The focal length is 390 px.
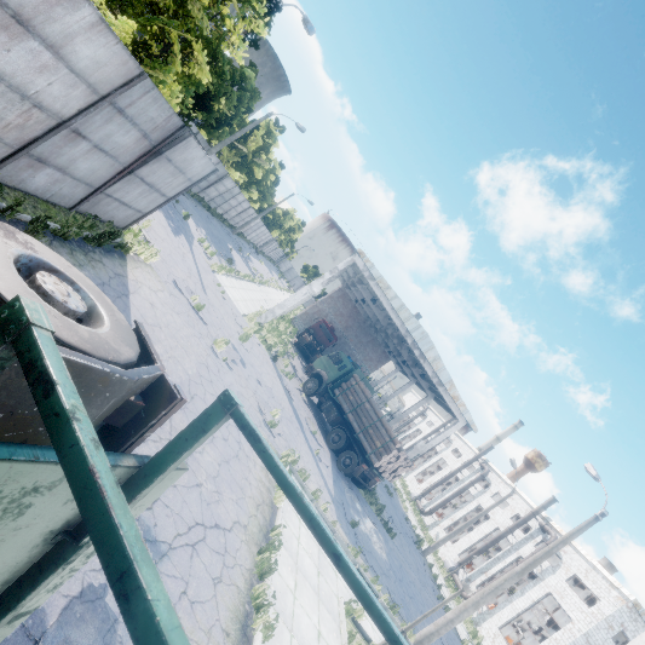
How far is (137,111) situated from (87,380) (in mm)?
8749

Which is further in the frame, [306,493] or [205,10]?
[306,493]

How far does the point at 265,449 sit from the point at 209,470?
24.4 ft

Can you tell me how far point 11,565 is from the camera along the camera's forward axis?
233 cm

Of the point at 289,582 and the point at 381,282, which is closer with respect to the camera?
the point at 289,582

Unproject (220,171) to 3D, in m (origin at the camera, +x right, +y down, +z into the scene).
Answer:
(-8.90, -13.40, 33.88)

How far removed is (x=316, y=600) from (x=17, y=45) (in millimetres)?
12552

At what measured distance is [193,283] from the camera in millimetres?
17052

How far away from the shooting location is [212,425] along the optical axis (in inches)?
98.1

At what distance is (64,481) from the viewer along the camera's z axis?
211 centimetres

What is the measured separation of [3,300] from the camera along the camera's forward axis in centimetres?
195

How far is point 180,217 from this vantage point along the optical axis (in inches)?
927

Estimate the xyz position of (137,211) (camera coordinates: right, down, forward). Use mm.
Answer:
(-5897, -3593, 12456)

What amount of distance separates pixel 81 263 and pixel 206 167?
17.0 feet

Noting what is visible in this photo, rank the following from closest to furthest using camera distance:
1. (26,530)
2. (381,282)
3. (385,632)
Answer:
(385,632) → (26,530) → (381,282)

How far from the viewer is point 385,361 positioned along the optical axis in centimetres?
4640

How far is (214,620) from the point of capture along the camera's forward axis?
6393 mm

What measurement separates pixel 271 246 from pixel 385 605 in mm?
70302

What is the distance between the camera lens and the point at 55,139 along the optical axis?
25.9 ft

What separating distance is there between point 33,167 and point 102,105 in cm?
210

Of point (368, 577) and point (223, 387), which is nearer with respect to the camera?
point (223, 387)

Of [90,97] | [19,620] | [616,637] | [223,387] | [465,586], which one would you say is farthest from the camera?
[616,637]

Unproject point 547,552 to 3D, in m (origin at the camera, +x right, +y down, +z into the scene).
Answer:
(8.63, 8.75, 14.91)
